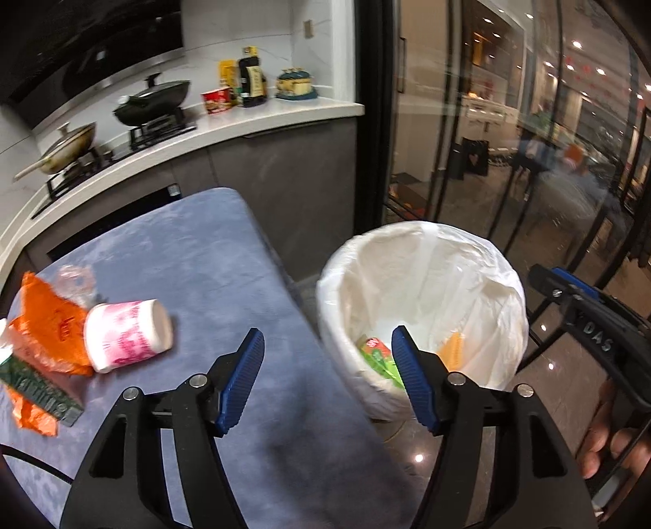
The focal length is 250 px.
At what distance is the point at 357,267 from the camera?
12.03 inches

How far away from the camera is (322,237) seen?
1075 mm

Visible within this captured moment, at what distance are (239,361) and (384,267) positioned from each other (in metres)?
0.31

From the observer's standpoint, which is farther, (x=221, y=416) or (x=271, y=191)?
(x=271, y=191)

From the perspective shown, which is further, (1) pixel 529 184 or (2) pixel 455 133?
(2) pixel 455 133

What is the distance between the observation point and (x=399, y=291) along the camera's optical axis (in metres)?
0.41

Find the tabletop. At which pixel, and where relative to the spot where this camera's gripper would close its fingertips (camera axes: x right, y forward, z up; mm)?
(195, 260), offset (-174, 170, 40)

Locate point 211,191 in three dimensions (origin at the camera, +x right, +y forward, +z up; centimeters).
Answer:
(-22.3, 43.9, 14.1)

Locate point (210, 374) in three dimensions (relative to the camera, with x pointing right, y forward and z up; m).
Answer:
(-0.042, 0.077, -0.040)

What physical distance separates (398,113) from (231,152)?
1.768 feet

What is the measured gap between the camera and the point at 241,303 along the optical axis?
25.2 cm

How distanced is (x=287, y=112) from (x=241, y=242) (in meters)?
0.55

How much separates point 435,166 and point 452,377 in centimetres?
71.7

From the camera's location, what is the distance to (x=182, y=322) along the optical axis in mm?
232

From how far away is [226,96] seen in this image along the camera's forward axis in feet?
2.67

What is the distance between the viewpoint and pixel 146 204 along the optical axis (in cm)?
60.8

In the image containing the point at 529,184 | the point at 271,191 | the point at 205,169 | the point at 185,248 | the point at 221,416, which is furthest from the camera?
the point at 271,191

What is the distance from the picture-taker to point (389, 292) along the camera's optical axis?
1.355 ft
